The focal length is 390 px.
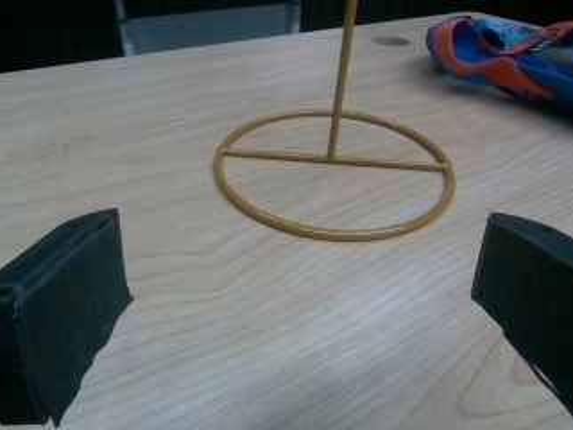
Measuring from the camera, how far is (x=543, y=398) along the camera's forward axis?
0.146 meters

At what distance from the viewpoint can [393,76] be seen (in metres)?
0.415

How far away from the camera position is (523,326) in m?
0.083

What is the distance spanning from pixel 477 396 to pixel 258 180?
0.165 metres

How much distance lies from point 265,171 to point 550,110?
0.274 metres

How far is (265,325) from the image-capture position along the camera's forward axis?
16.6 cm

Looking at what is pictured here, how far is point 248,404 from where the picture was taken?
139 mm

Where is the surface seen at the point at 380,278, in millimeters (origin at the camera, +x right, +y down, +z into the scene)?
(45, 31, 189)

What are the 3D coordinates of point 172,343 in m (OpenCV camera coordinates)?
(-0.047, 0.053, 0.157)

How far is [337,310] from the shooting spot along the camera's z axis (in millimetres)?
174

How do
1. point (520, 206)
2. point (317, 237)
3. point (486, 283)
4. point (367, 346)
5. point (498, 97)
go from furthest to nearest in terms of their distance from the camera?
point (498, 97) > point (520, 206) > point (317, 237) > point (367, 346) > point (486, 283)

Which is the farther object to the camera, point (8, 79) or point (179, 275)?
point (8, 79)

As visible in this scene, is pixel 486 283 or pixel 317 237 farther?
pixel 317 237

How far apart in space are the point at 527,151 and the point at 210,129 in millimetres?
239

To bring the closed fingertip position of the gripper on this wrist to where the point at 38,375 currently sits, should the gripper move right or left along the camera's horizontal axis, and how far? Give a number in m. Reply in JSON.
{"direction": "left", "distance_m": 0.042}

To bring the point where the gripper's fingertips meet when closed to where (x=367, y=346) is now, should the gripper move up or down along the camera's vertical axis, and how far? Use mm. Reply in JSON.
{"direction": "down", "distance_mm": 46}

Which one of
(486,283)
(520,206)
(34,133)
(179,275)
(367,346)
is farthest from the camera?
(34,133)

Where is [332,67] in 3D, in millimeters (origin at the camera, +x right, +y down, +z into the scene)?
(50, -164, 436)

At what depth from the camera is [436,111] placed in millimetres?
347

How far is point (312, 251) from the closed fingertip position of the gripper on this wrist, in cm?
9.0

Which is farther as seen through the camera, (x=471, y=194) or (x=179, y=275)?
(x=471, y=194)

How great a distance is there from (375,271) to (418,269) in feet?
0.070

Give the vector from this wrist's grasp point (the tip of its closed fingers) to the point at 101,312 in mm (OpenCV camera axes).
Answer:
(-41, 13, -36)

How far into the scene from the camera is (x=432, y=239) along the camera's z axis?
21.3 cm

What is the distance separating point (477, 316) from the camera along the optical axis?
6.84 inches

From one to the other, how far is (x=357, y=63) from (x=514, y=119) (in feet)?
0.587

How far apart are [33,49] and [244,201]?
166.8cm
